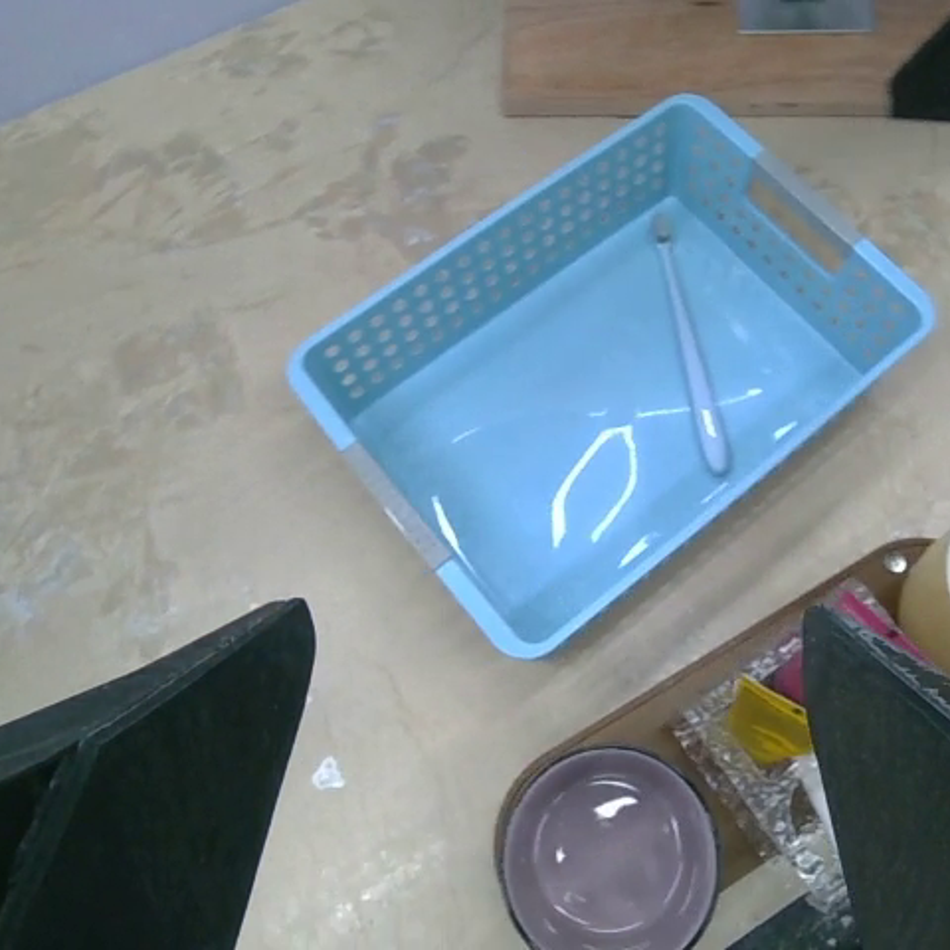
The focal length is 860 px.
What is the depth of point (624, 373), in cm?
53.9
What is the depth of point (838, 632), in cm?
12.8
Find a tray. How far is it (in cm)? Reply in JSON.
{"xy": [489, 386], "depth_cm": 53.4}
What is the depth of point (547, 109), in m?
0.606
